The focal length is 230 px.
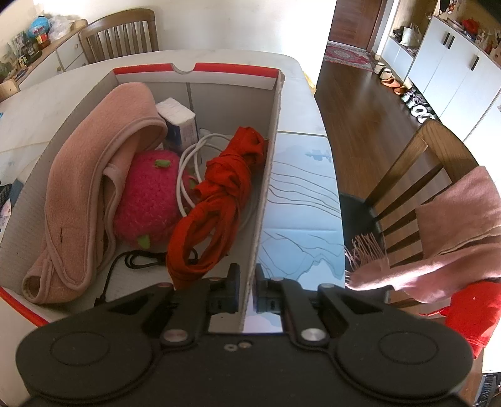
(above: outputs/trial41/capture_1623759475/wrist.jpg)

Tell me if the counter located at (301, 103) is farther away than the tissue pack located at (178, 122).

Yes.

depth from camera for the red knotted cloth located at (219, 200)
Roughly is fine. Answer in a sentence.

I'd estimate 18 centimetres.

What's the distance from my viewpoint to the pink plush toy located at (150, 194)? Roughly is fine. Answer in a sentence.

The pink plush toy located at (150, 194) sits about 18 centimetres away.

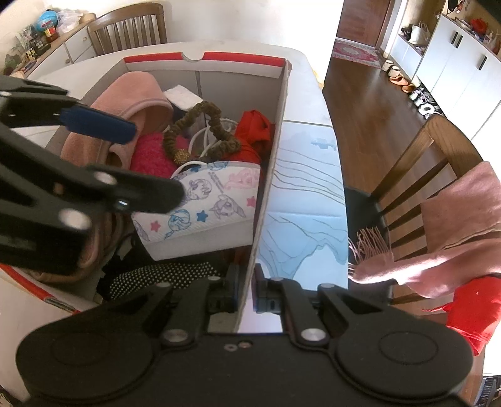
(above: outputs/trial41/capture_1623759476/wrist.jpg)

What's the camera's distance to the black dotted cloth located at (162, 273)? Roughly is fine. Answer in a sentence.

The black dotted cloth located at (162, 273) sits about 17 centimetres away.

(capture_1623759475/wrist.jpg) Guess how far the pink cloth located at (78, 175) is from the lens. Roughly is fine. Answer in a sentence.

The depth is 15 centimetres.

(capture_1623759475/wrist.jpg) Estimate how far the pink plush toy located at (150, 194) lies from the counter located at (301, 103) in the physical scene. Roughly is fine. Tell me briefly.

Approximately 28 centimetres.

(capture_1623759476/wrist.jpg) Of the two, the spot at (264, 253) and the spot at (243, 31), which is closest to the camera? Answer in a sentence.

The spot at (264, 253) is closer to the camera.

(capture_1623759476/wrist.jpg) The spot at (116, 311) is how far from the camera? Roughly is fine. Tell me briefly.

About 6 centimetres.

